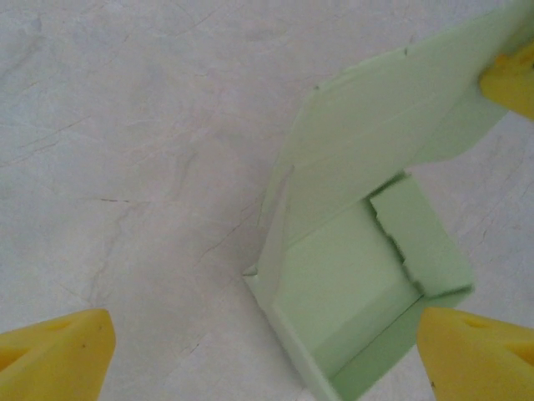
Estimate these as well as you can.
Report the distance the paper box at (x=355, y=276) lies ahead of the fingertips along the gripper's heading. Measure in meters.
Around 0.148 m to go.

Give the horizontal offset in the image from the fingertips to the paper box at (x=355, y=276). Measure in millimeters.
It comes to 76 mm right.

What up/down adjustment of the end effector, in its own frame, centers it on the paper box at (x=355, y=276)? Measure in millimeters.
The gripper should go 101 mm down.

